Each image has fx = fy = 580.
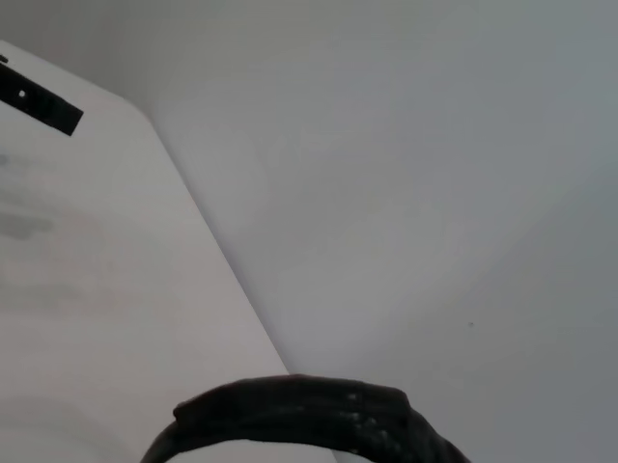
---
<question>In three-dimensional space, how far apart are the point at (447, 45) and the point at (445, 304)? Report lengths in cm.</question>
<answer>22.3 cm</answer>
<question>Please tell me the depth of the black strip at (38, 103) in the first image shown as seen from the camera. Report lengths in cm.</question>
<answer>35.0 cm</answer>
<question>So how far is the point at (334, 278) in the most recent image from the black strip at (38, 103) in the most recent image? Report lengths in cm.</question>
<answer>28.7 cm</answer>
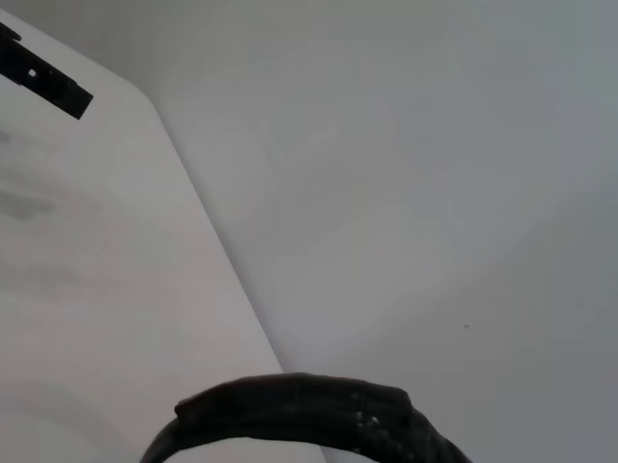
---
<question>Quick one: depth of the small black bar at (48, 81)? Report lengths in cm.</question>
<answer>35.1 cm</answer>
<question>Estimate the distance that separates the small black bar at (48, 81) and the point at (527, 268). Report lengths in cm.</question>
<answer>34.9 cm</answer>
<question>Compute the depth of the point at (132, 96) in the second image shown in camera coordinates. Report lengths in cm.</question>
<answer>70.6 cm</answer>
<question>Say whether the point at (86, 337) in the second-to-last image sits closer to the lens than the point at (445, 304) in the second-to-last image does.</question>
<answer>Yes</answer>
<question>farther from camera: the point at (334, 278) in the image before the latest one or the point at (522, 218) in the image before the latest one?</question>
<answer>The point at (334, 278) in the image before the latest one</answer>
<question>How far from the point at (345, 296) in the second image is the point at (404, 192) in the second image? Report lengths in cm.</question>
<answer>10.6 cm</answer>
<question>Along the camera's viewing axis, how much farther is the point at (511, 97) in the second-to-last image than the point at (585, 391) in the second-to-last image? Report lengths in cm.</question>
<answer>6.2 cm</answer>
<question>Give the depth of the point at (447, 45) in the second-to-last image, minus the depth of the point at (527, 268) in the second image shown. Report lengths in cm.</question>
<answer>6.8 cm</answer>
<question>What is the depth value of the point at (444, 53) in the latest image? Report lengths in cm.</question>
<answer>51.5 cm</answer>
